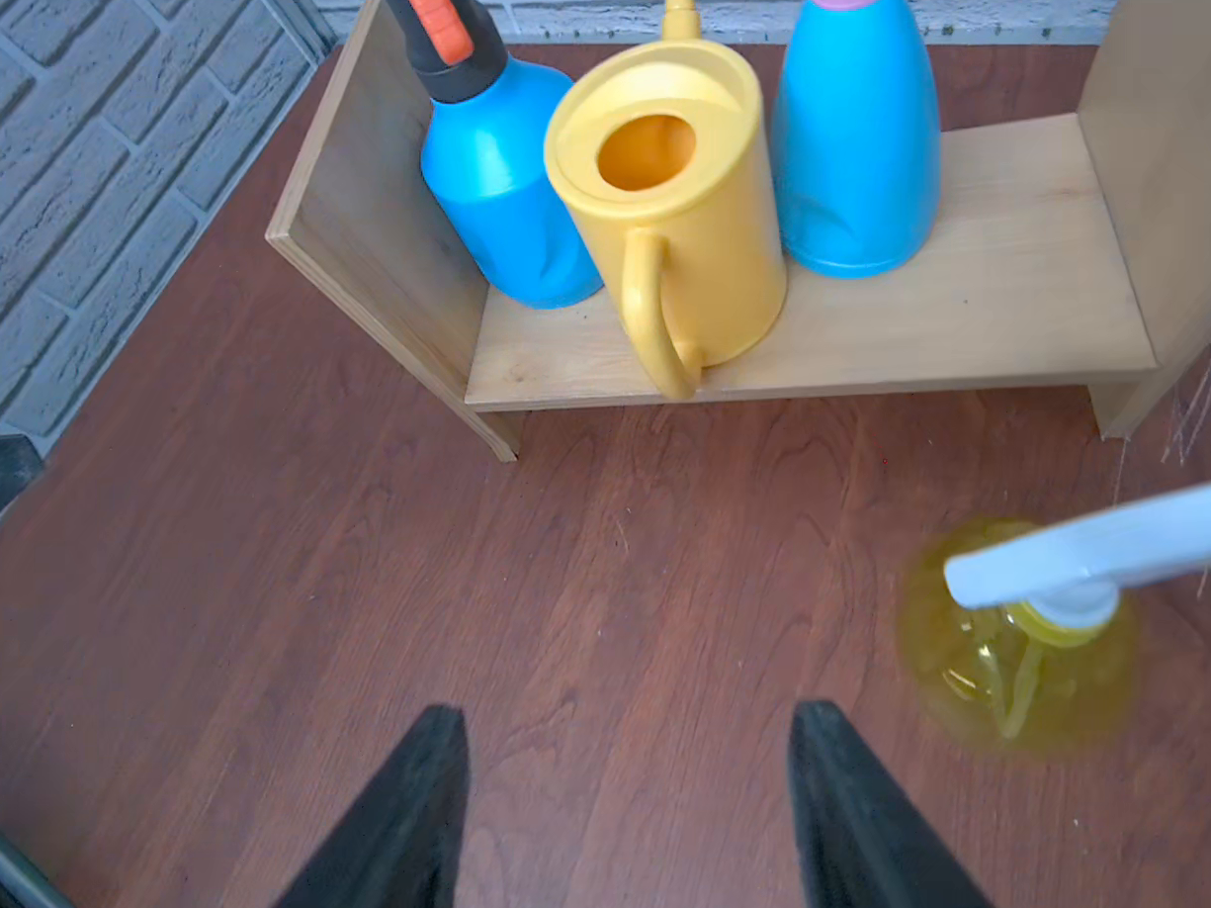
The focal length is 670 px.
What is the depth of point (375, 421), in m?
0.516
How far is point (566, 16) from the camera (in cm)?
65.6
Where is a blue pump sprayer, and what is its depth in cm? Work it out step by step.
Position in the image: (854, 121)
Opposite edges: (790, 46), (924, 46)
Apparent size = 924 - 790 = 134 px
Physical size ≈ 5.4 cm
Distance from the camera = focal length * physical size / apparent size = 670 * 5.4 / 134 = 27.0 cm
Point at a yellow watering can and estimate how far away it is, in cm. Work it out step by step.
Position in the image: (656, 130)
Opposite edges: (617, 56), (758, 340)
Apparent size = sqrt((758 - 617)^2 + (340 - 56)^2) = 317 px
Physical size ≈ 14.3 cm
Distance from the camera = focal length * physical size / apparent size = 670 * 14.3 / 317 = 30.2 cm
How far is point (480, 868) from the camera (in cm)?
34.9
